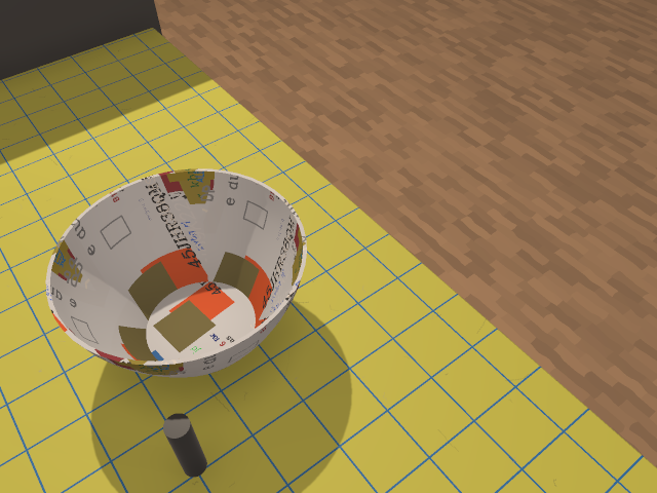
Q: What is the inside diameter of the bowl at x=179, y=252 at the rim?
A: 18.8 cm
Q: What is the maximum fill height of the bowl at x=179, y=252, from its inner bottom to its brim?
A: 9.5 cm
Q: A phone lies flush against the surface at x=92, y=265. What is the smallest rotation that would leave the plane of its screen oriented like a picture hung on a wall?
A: 25°
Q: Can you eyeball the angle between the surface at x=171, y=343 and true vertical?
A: 90°
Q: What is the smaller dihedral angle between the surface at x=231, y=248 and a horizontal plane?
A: 60°
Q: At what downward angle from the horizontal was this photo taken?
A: 48°
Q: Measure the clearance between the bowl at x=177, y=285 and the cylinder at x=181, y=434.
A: 2.7 cm
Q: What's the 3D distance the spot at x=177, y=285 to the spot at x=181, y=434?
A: 18.7 cm
